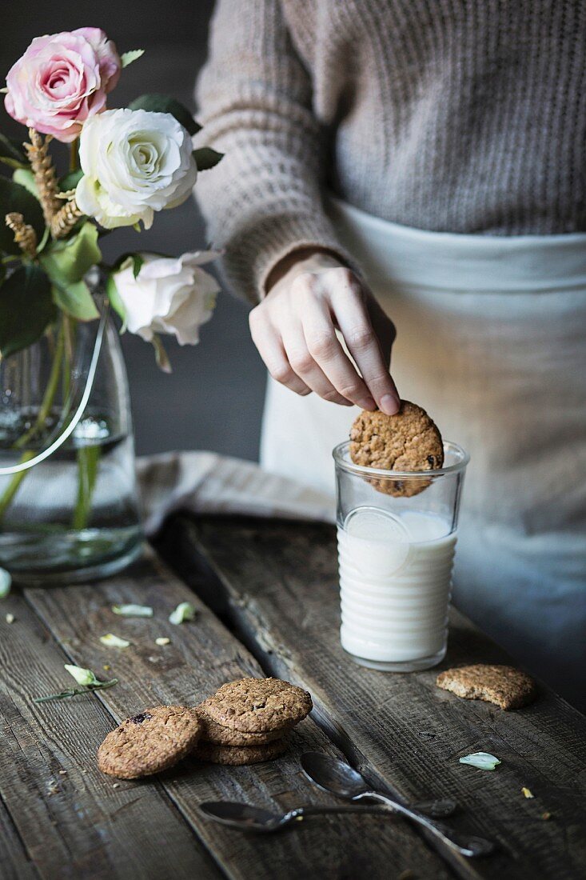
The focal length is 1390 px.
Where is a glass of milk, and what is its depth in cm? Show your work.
Location: (396, 559)
Edge pixels: (393, 671), (400, 473)
Size in pixels = sqrt((400 - 393)^2 + (671 - 473)^2) = 198 px
True size ≈ 11.7 cm
Distance from the camera = focal length * true size / size in pixels = 1390 * 11.7 / 198 = 82.1 cm
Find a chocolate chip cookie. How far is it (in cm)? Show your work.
Location: (258, 705)
Edge pixels: (200, 706), (312, 704)
Size in pixels = sqrt((312 - 200)^2 + (706 - 704)^2) = 112 px
True size ≈ 6.0 cm
Distance from the camera = focal length * true size / size in pixels = 1390 * 6.0 / 112 = 74.5 cm
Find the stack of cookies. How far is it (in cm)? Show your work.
Location: (209, 730)
Edge pixels: (97, 758), (311, 703)
Size in pixels = sqrt((311 - 97)^2 + (758 - 703)^2) = 221 px
True size ≈ 11.5 cm
Distance from the camera = focal length * true size / size in pixels = 1390 * 11.5 / 221 = 72.3 cm
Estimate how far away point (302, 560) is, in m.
0.995
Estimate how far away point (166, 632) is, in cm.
87.9
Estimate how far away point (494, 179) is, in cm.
98.9
